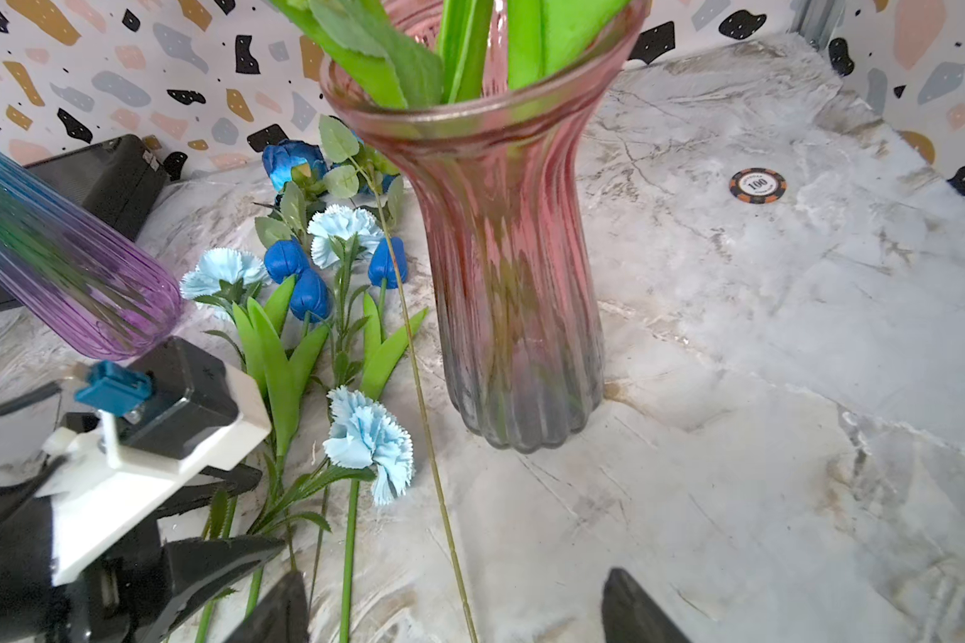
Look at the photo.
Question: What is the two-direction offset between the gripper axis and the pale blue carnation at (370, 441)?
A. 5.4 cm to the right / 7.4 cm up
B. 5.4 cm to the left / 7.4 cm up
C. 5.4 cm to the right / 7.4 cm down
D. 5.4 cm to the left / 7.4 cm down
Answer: D

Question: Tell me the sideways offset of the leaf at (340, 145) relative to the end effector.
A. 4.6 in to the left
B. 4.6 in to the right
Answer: A

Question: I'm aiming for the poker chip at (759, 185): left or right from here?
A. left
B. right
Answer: B

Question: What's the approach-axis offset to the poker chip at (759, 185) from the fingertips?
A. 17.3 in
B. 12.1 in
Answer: B

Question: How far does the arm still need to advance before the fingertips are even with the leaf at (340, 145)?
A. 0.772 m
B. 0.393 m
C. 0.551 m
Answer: B

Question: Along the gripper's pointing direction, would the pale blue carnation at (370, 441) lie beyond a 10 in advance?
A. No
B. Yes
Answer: A

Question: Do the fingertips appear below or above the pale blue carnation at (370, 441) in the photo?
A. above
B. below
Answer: B

